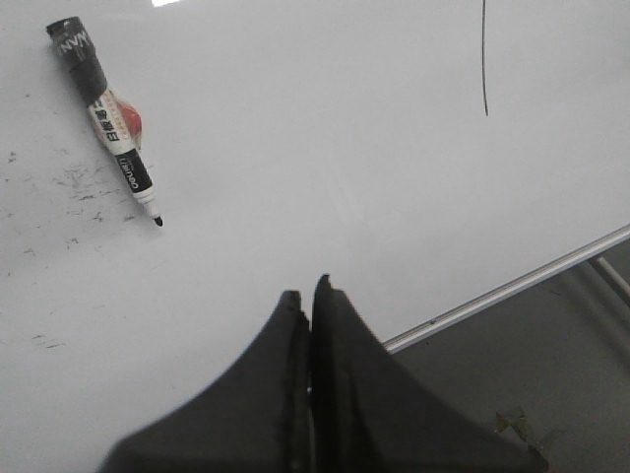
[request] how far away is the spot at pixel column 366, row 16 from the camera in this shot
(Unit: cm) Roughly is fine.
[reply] 36 cm
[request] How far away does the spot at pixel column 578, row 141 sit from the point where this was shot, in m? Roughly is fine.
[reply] 0.47 m
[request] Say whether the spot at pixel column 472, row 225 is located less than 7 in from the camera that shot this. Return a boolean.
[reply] False
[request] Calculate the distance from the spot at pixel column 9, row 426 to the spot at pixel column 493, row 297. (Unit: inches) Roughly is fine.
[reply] 18 in
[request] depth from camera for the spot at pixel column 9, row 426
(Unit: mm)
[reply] 375 mm
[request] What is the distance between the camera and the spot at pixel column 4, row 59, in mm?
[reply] 292 mm
